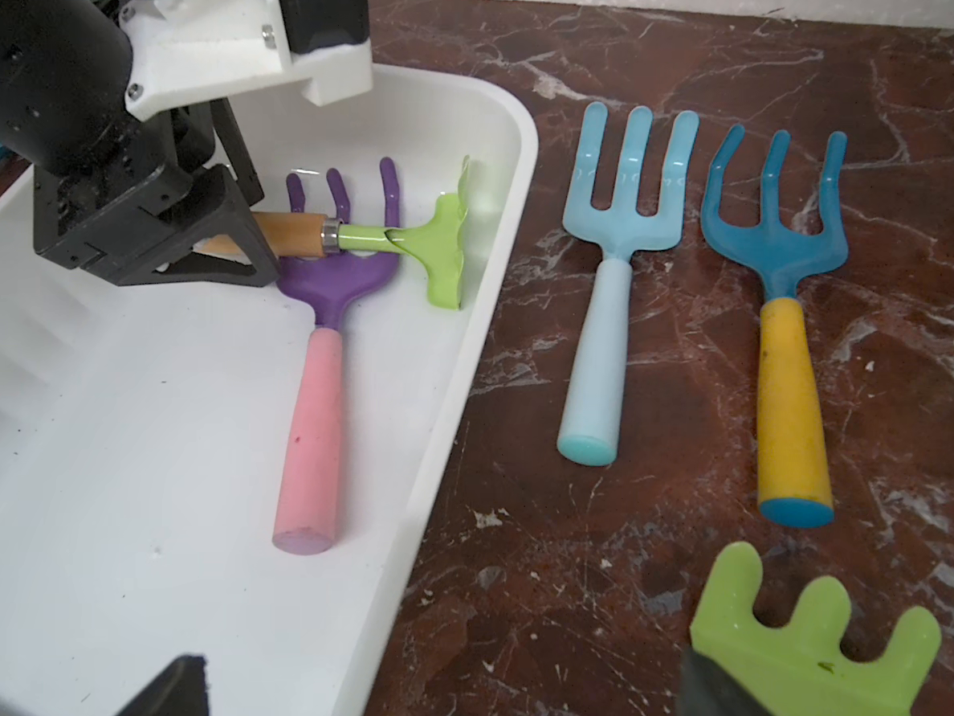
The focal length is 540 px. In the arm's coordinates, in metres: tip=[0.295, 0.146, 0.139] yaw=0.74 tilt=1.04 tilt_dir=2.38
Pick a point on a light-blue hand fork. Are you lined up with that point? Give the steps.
Light-blue hand fork: at (617, 230)
Going straight down, the gripper lands at: (478, 712)
Error right in the picture: about 0.086 m
Error up in the picture: about 0.216 m
Picture right, in the arm's axes = (cos(yaw), sin(yaw)) = (cos(0.74), sin(0.74)) = (0.738, 0.674)
Picture up, in the arm's axes = (-sin(yaw), cos(yaw)) = (-0.674, 0.738)
Move = error right * picture right + error up * picture up = 0.086 * (0.738, 0.674) + 0.216 * (-0.674, 0.738) = (-0.082, 0.217) m
Goal = tip + move = (0.295, 0.146) + (-0.082, 0.217) = (0.213, 0.363) m
Length of the move = sqrt((-0.082)^2 + 0.217^2) = 0.232 m
Lined up (within 0.02 m)? 0.232 >= 0.02, so no
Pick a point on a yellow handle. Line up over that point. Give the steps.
Yellow handle: at (788, 427)
Going straight down, the gripper lands at: (478, 712)
Error right in the picture: about 0.134 m
Error up in the picture: about 0.094 m
Picture right, in the arm's axes = (cos(yaw), sin(yaw)) = (cos(0.74), sin(0.74)) = (0.738, 0.674)
Picture up, in the arm's axes = (-sin(yaw), cos(yaw)) = (-0.674, 0.738)
Move = error right * picture right + error up * picture up = 0.134 * (0.738, 0.674) + 0.094 * (-0.674, 0.738) = (0.036, 0.160) m
Goal = tip + move = (0.295, 0.146) + (0.036, 0.160) = (0.331, 0.306) m
Length of the move = sqrt(0.036^2 + 0.160^2) = 0.164 m
Lined up before the move (within 0.02 m)? 0.164 >= 0.02, so no
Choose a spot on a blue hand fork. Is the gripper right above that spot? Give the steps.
Blue hand fork: at (784, 253)
Going straight down, the gripper lands at: (478, 712)
Error right in the picture: about 0.168 m
Error up in the picture: about 0.193 m
Picture right, in the arm's axes = (cos(yaw), sin(yaw)) = (cos(0.74), sin(0.74)) = (0.738, 0.674)
Picture up, in the arm's axes = (-sin(yaw), cos(yaw)) = (-0.674, 0.738)
Move = error right * picture right + error up * picture up = 0.168 * (0.738, 0.674) + 0.193 * (-0.674, 0.738) = (-0.006, 0.256) m
Goal = tip + move = (0.295, 0.146) + (-0.006, 0.256) = (0.289, 0.402) m
Length of the move = sqrt((-0.006)^2 + 0.256^2) = 0.256 m
Lined up (within 0.02 m)? 0.256 >= 0.02, so no
